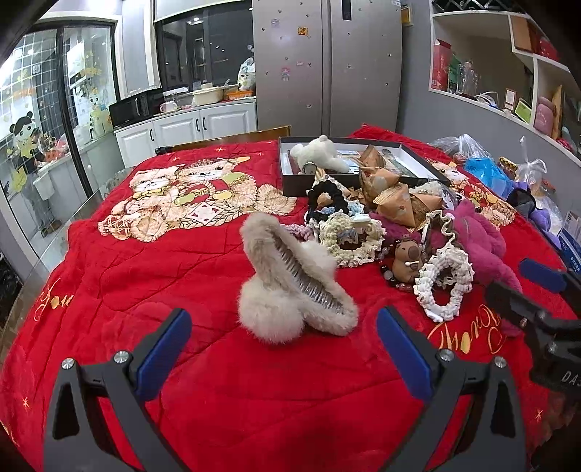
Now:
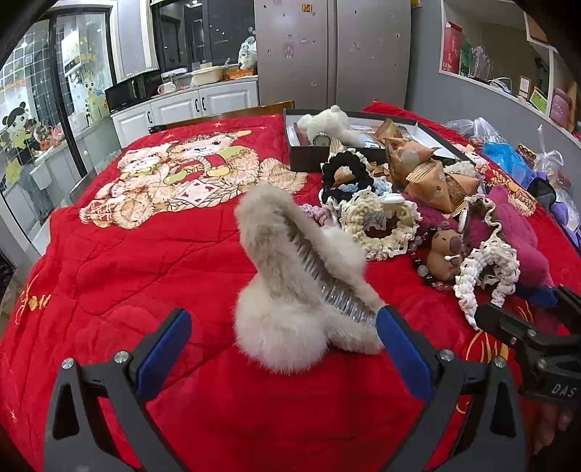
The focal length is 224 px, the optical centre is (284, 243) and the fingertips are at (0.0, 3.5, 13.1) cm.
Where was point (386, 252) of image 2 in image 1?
[356, 260]
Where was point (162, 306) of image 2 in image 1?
[180, 301]
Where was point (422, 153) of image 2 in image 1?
[390, 178]
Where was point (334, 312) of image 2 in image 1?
[309, 299]
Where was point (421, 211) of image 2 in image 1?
[386, 227]
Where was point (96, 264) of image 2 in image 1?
[119, 270]
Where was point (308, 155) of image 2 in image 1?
[297, 182]
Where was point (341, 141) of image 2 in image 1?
[326, 169]
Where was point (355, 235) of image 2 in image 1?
[330, 247]
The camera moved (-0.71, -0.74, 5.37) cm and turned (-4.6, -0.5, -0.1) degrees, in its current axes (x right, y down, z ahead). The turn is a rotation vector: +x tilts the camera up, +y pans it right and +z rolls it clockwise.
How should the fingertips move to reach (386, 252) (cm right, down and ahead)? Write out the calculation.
Same point in image 1: (356, 260)
Lens distortion: too large to triangulate
Estimated depth ≈ 16.8 cm
Right of the camera ≈ 8.3 cm
Down from the camera ≈ 0.7 cm
From the fingertips = (right, down, depth) - fingertips = (8.3, 0.7, 16.8) - (0.0, 3.5, 13.1) = (8.3, -2.8, 3.7) cm
Would closing now pinch that exact spot? no
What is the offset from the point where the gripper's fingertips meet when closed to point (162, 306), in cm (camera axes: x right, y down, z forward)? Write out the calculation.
Same point in image 1: (180, 301)
Lens distortion: large, but it has little effect on this depth
Corrected for the turn = (180, 301) rotated by (4.6, 0.5, 0.1) degrees = (184, 282)
Disparity in y = 282 - 306 = -24 px
Pixels from centre = 282 - 243 = 39 px
Depth = (focal length × move down - pixels from centre × move ahead) / disparity = (224 × (-0.74) - 39 × 5.37) / (-24) = (-165.76 - 209.43) / (-24) = -375.19 / (-24) = 15.6 cm
Right of the camera ≈ -9.9 cm
Down from the camera ≈ 5.1 cm
From the fingertips = (right, down, depth) - fingertips = (-9.9, 5.1, 15.6) - (0.0, 3.5, 13.1) = (-9.9, 1.6, 2.5) cm
Would closing now pinch that exact spot? no
